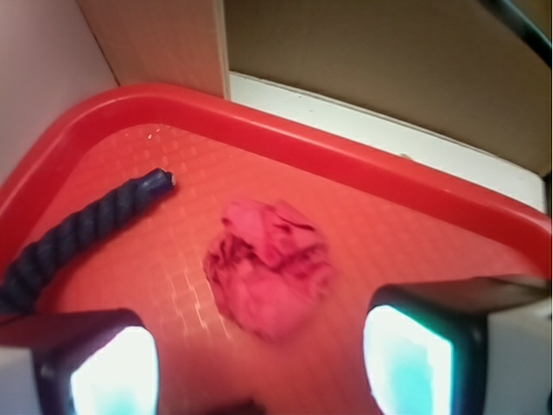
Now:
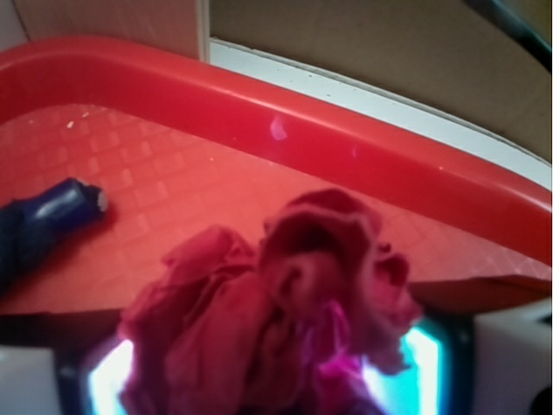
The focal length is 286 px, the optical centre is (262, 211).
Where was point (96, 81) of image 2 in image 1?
[164, 111]
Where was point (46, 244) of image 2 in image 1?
[147, 200]
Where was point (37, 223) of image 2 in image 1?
[144, 190]
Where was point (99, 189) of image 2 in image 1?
[172, 173]
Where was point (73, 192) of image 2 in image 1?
[160, 174]
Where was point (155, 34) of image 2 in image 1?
[198, 83]
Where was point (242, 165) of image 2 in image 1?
[249, 160]
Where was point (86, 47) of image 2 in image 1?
[158, 91]
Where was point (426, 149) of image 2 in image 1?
[355, 149]
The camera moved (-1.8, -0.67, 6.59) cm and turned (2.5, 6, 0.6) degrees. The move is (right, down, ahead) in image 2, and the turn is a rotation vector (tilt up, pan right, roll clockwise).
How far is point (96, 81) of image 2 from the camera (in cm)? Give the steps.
Same point in image 1: (164, 111)
Lens distortion: too large to triangulate
Depth ≈ 9.1 cm
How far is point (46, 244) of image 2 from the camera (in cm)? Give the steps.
Same point in image 1: (147, 200)
Lens distortion: too large to triangulate
Depth ≈ 6.6 cm
